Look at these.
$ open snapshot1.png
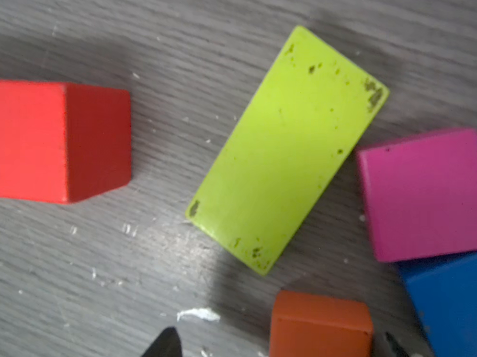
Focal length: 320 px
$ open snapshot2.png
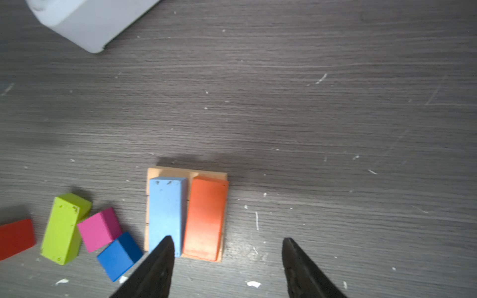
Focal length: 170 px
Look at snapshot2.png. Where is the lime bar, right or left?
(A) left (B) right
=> (A)
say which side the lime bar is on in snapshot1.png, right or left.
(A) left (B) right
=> (B)
